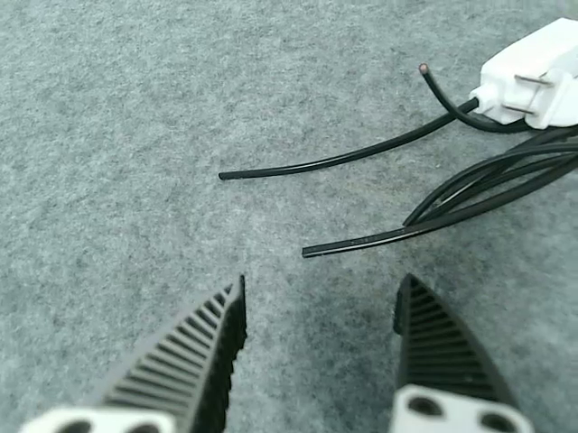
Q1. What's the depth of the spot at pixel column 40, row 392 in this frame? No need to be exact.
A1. 0.16 m

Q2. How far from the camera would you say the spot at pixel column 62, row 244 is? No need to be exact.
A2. 0.19 m

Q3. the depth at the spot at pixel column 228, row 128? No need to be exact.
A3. 0.20 m

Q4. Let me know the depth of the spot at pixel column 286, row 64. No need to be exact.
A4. 0.21 m

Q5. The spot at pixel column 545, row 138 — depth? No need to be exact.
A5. 0.16 m

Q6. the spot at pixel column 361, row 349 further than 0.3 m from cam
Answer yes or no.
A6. no

